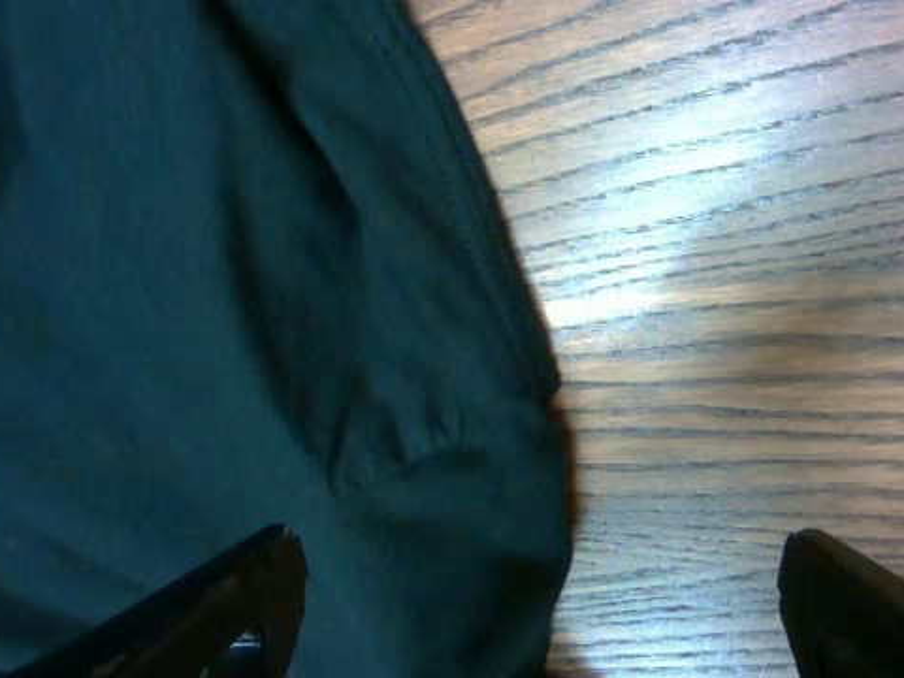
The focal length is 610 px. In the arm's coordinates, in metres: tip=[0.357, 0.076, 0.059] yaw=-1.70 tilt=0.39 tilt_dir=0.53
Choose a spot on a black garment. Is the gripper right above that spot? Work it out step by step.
Black garment: pixel (247, 351)
Where the gripper would land: (606, 439)
Error right in the picture ≈ -0.103 m
Error up in the picture ≈ 0.020 m
Picture right, in the arm's axes = (cos(yaw), sin(yaw)) = (cos(-1.70), sin(-1.70)) = (-0.129, -0.992)
Picture up, in the arm's axes = (-sin(yaw), cos(yaw)) = (0.992, -0.129)
Move = error right * picture right + error up * picture up = -0.103 * (-0.129, -0.992) + 0.020 * (0.992, -0.129) = (0.033, 0.100) m
Target = tip + move = (0.357, 0.076) + (0.033, 0.100) = (0.390, 0.176) m
Distance to move = sqrt(0.033^2 + 0.100^2) = 0.105 m
Lined up (within 0.02 m)? 0.105 >= 0.02, so no
